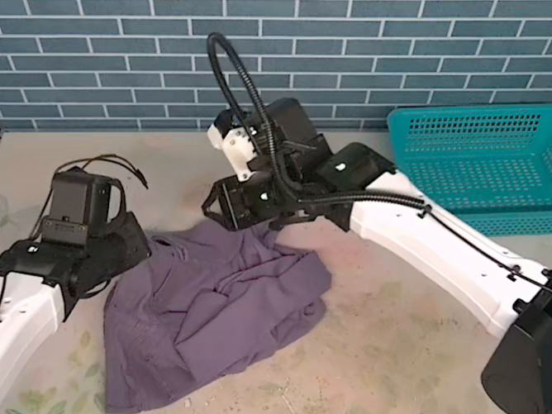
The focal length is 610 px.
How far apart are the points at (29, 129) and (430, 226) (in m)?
0.97
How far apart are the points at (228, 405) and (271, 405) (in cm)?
6.3
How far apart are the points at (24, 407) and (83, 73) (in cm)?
60.9
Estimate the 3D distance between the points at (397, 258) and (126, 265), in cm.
34.7
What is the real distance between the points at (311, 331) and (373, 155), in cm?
41.4
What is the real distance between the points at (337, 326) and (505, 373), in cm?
45.1
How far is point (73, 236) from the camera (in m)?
0.64
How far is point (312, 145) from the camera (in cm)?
65.3
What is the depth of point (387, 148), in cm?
116.3
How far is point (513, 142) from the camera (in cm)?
118.4
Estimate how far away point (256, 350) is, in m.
0.89
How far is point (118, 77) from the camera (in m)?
1.16
